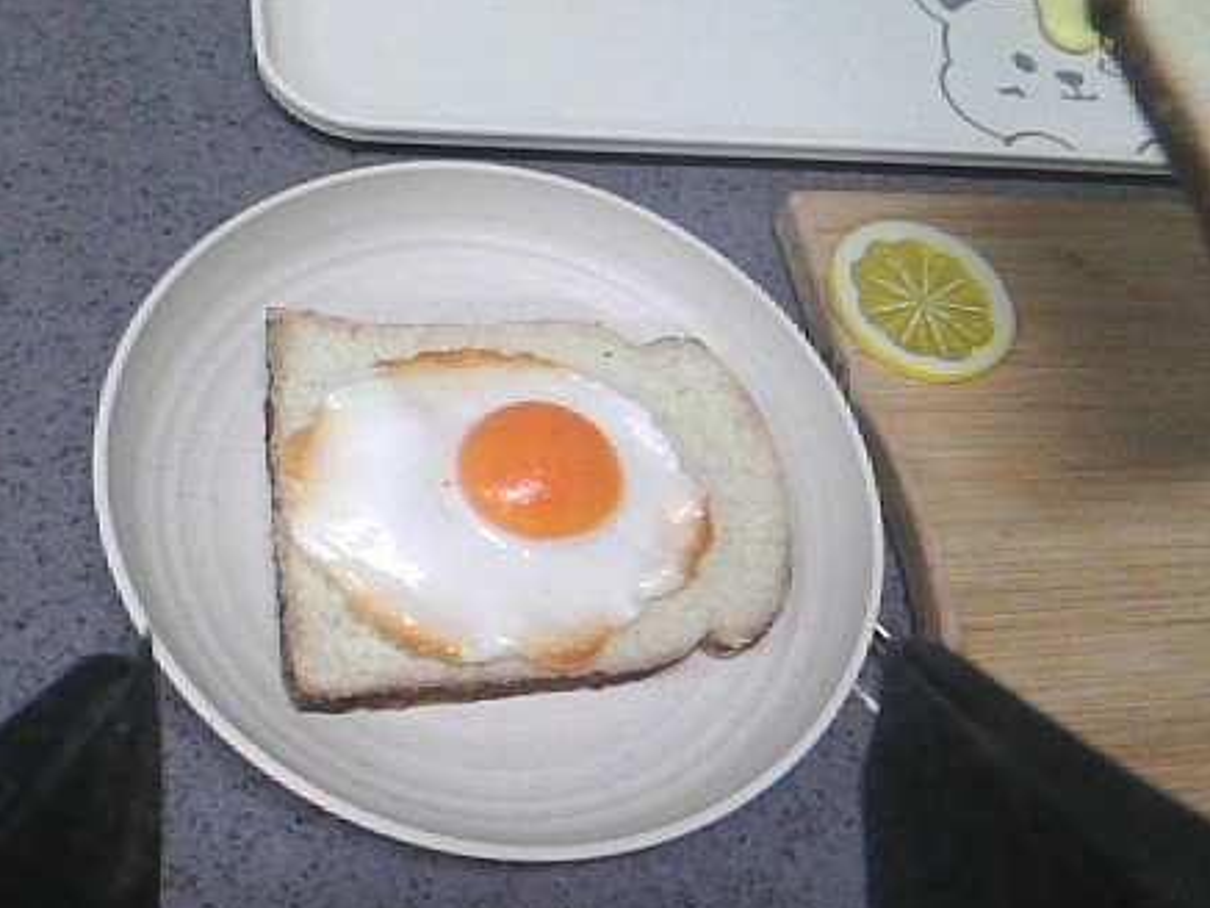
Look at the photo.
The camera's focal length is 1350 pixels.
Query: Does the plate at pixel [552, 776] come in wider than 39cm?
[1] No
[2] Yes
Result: [1] No
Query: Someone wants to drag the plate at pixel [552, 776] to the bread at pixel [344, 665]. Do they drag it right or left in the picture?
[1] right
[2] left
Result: [2] left
